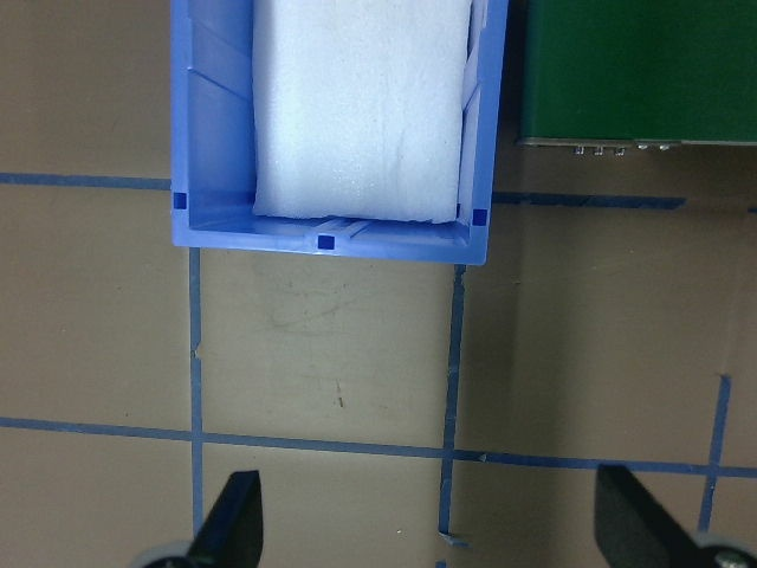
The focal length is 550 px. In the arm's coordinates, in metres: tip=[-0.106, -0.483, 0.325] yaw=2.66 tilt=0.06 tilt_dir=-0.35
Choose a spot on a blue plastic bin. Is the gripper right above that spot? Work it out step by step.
Blue plastic bin: pixel (211, 30)
Where the gripper would land: (421, 305)
Offset right in the image ≈ -0.135 m
Offset up in the image ≈ 0.202 m
Image right, in the arm's axes = (cos(yaw), sin(yaw)) = (cos(2.66), sin(2.66)) = (-0.886, 0.463)
Image up, in the arm's axes = (-sin(yaw), cos(yaw)) = (-0.463, -0.886)
Move = offset right × image right + offset up × image up = -0.135 × (-0.886, 0.463) + 0.202 × (-0.463, -0.886) = (0.026, -0.241) m
Target = tip + move = (-0.106, -0.483) + (0.026, -0.241) = (-0.080, -0.724) m
Length of the move = √(0.026² + (-0.241)²) = 0.242 m
Lined up (within 0.02 m)? 0.242 ≥ 0.02, so no
